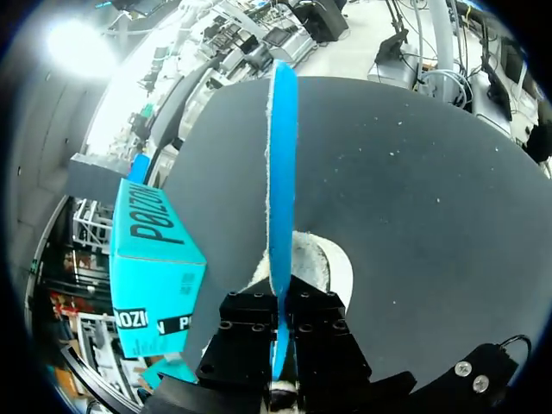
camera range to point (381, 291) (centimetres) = 13.4
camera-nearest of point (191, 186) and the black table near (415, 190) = black table near (415, 190)
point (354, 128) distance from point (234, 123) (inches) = 9.8
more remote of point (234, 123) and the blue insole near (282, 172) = point (234, 123)
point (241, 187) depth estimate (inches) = 10.5
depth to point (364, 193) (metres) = 0.163
